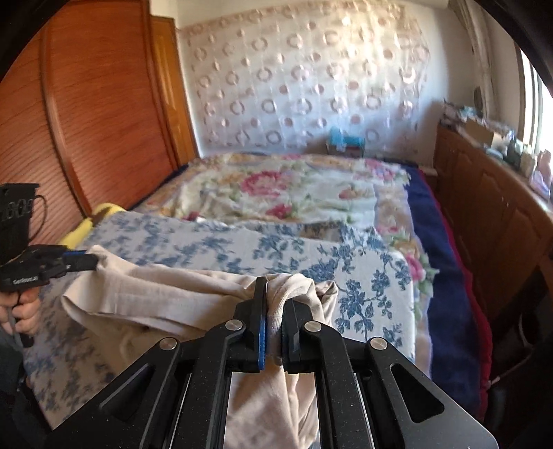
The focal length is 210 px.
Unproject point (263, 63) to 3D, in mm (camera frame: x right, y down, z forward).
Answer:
(-58, -1471, 1481)

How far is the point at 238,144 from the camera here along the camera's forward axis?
2.08 meters

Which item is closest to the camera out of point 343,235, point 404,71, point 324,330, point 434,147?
point 324,330

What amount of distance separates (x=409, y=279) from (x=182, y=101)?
2394 mm

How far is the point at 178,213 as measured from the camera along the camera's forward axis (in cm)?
90.1

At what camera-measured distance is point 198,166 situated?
1.29 meters

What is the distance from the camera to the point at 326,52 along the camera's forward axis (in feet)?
4.21

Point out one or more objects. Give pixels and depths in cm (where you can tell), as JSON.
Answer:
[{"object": "wooden wardrobe", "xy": [86, 121]}, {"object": "pink-flowered quilt", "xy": [294, 190], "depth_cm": 98.3}]

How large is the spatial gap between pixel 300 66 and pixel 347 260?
185.4 cm

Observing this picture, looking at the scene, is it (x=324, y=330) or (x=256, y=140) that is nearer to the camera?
(x=324, y=330)

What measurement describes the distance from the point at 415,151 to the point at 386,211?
4.248 feet

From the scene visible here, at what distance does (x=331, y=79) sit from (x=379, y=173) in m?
1.06

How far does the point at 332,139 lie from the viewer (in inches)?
66.37

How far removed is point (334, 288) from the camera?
0.614 ft

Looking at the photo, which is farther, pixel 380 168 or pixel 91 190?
pixel 380 168

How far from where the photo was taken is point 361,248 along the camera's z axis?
275 mm

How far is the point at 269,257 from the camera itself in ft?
0.94

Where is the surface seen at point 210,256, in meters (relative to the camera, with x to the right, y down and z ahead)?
(-0.088, 0.041, 0.303)
